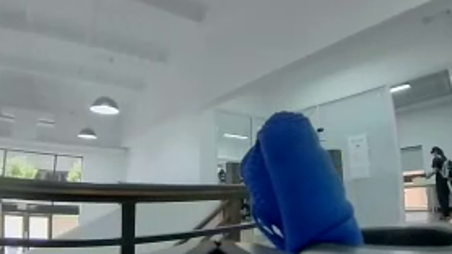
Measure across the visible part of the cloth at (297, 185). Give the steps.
Real size ≈ 5.3 cm
Opposite edges: (250, 201), (337, 172)
Apparent size = √((337 - 250)² + (201 - 172)²) = 92 px
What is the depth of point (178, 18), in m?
3.738
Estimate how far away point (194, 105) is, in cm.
376.1
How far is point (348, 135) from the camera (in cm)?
347.3
